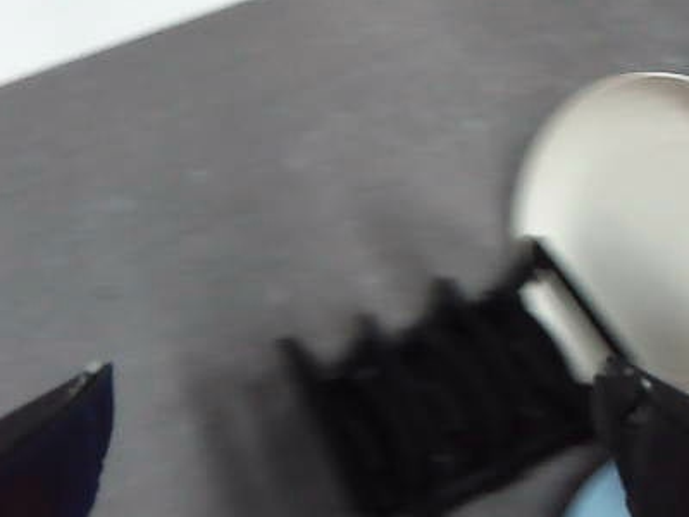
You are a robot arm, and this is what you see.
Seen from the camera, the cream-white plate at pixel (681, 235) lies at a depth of 0.46 m.
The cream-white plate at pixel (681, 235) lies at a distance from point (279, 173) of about 0.32 m.
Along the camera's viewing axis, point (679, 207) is 0.46 m out.
